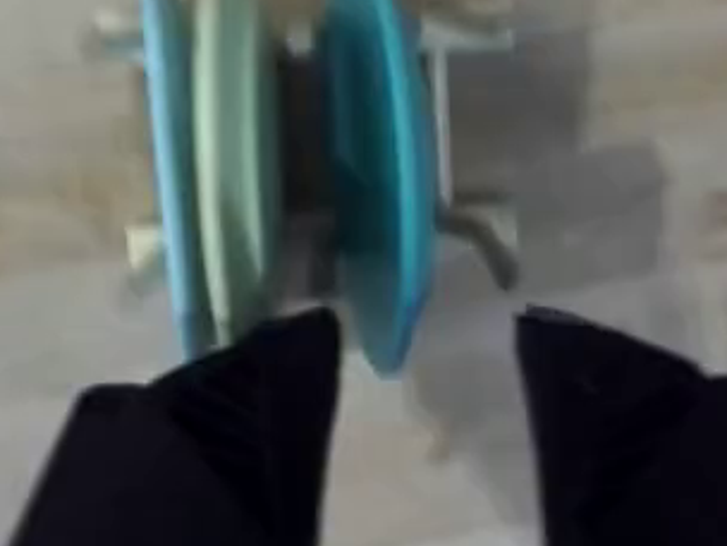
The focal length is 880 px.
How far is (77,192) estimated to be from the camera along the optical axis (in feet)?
0.969

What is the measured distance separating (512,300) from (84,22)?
168mm

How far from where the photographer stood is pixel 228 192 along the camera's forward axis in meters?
0.204

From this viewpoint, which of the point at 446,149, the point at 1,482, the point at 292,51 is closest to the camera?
the point at 292,51

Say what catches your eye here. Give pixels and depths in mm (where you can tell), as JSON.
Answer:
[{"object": "cream plate", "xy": [233, 120], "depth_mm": 204}, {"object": "turquoise plate", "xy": [371, 132]}, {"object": "light-blue plate", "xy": [163, 111], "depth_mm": 202}, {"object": "dish rack", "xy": [460, 228], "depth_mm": 288}]

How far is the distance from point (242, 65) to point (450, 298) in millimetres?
131

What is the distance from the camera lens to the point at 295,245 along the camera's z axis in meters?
0.284

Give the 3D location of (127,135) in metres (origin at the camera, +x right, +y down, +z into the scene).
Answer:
(-0.076, -0.045, 0.291)

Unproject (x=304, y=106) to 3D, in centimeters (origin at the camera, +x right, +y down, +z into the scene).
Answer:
(-1.8, -5.3, 28.1)

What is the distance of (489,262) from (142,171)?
4.71 inches

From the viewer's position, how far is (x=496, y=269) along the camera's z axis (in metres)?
0.297

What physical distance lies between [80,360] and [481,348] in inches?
5.54

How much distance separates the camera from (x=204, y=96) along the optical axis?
0.205m

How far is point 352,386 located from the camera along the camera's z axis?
1.039ft

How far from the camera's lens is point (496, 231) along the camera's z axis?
28.5 centimetres

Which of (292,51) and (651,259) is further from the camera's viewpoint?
(651,259)

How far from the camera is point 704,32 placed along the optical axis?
0.933ft

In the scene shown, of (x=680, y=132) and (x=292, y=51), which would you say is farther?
(x=680, y=132)
